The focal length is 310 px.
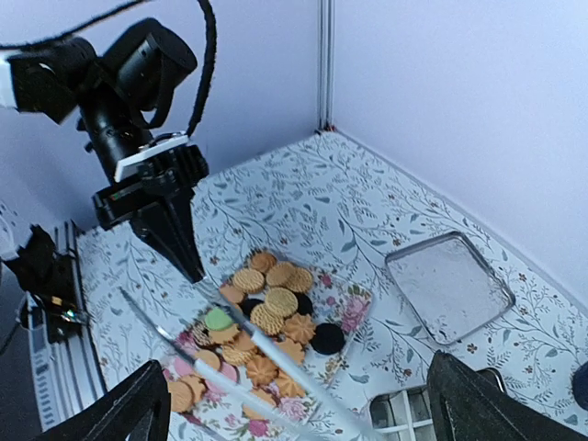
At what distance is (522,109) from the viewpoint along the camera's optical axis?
0.41m

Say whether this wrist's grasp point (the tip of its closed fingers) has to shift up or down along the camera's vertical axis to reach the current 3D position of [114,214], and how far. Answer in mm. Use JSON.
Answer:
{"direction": "up", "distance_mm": 56}

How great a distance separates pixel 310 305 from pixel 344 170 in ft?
1.19

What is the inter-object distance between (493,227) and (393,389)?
401mm

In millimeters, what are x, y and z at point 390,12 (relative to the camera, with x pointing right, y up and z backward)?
(201, 434, -540)

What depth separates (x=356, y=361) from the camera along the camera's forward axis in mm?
387

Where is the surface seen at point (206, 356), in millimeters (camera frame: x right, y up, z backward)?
(-118, -184, -379)

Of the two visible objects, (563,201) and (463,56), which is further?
(463,56)

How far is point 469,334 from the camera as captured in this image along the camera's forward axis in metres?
0.40

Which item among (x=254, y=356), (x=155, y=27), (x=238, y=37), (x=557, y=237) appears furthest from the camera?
(x=238, y=37)

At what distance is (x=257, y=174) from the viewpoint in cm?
69.8

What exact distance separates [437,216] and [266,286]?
36.5 cm

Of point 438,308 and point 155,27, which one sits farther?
point 438,308

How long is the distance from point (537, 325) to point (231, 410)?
48.7 cm

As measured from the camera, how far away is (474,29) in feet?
1.37

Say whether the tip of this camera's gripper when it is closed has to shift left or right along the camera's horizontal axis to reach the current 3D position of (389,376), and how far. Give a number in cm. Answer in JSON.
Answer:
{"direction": "right", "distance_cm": 12.3}

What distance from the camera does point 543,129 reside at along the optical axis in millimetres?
394

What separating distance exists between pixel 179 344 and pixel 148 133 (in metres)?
0.30

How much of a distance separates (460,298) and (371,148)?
45.7cm

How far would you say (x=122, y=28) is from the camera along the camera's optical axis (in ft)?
1.49

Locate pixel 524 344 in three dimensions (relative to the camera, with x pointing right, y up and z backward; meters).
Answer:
(0.358, -0.196, -0.373)

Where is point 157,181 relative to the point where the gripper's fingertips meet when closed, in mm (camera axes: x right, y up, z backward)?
(-81, 74, -76)

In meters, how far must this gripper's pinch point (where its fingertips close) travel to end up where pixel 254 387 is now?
0.32

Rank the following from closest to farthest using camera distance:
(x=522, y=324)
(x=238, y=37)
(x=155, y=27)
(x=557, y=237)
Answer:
1. (x=155, y=27)
2. (x=522, y=324)
3. (x=557, y=237)
4. (x=238, y=37)

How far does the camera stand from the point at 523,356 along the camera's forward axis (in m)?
0.36

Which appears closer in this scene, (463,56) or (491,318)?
(491,318)

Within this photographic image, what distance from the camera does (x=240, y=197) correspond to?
2.107ft
